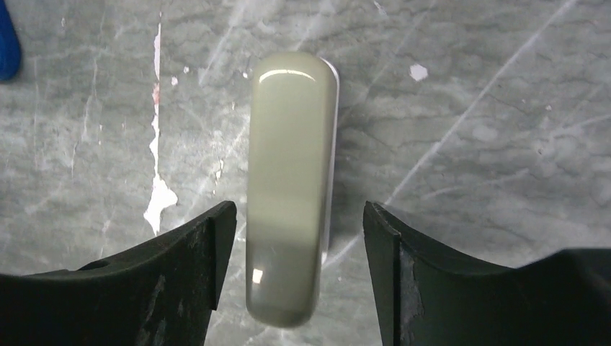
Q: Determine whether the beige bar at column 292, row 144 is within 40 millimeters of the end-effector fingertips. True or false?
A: false
